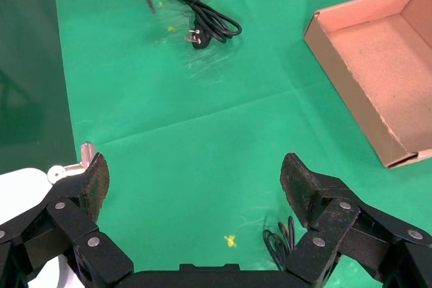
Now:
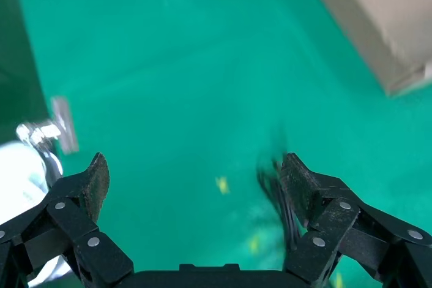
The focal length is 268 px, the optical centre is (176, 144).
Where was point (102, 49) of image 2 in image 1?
[130, 103]
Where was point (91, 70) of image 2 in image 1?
[119, 121]
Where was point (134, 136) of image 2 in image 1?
[152, 186]
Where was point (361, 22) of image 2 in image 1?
[363, 105]
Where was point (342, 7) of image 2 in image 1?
[346, 88]
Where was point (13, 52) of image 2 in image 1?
[36, 80]
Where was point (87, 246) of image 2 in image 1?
on the gripper
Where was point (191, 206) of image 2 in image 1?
[199, 259]
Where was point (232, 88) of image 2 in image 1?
[244, 151]
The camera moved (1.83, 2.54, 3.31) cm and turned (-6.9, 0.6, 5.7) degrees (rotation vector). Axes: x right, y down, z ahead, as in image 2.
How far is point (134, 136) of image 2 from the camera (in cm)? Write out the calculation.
Match in image 1: (152, 186)
Lens distortion: small
With the camera's turn undone = (152, 186) rotated by (6.9, -0.6, -5.7) degrees = (152, 156)
Parallax in y = 156 − 136 = 20 px
Pixels from centre = 156 − 144 = 12 px
Depth = (focal length × move down − pixels from centre × move ahead) ÷ parallax = (268 × 2.54 − 12 × 3.31) ÷ 20 = (680.72 − 39.72) ÷ 20 = 641 ÷ 20 = 32.0 cm
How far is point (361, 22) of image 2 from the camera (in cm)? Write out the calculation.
Match in image 1: (363, 105)
Lens distortion: small
With the camera's turn undone = (363, 105) rotated by (6.9, -0.6, -5.7) degrees = (358, 53)
Parallax in y = 53 − 22 = 31 px
Pixels from centre = 53 − 144 = -91 px
Depth = (focal length × move down − pixels from centre × move ahead) ÷ parallax = (268 × 2.54 − (-91) × 3.31) ÷ 31 = (680.72 − (-301.21)) ÷ 31 = 981.93 ÷ 31 = 31.7 cm
